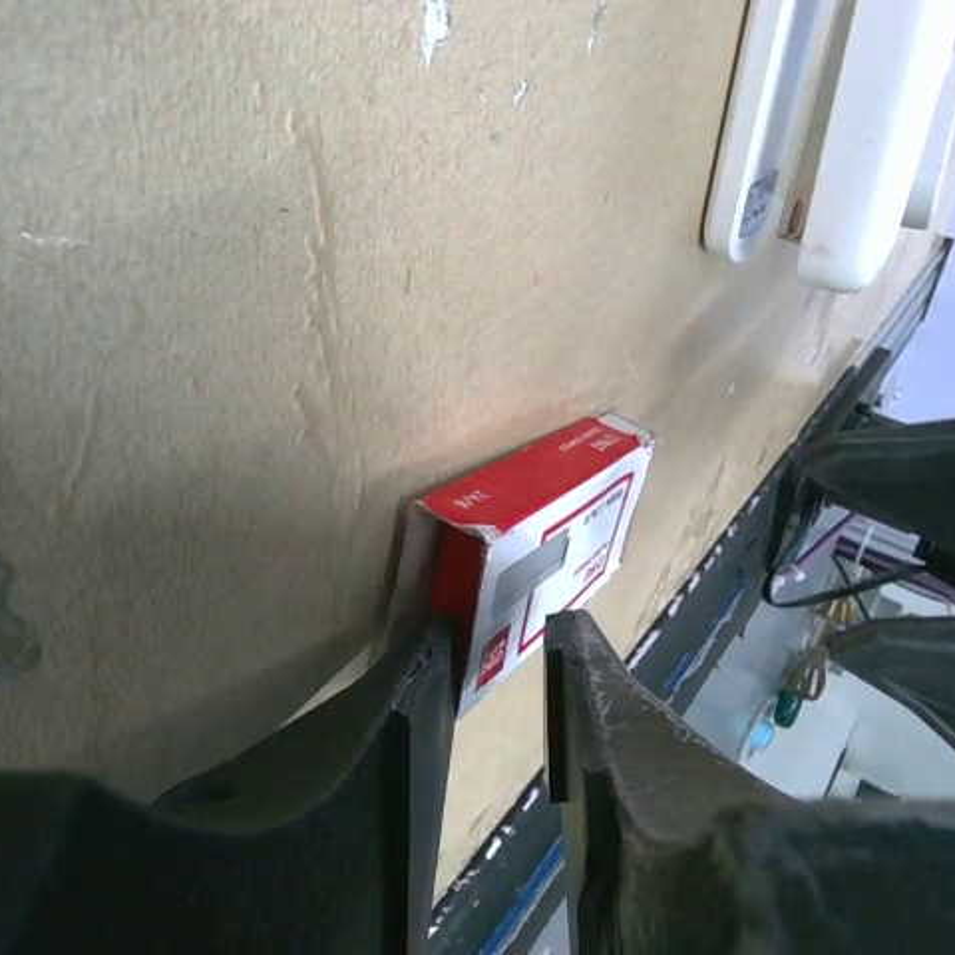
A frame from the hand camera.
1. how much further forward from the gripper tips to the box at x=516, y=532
1.1 cm ahead.
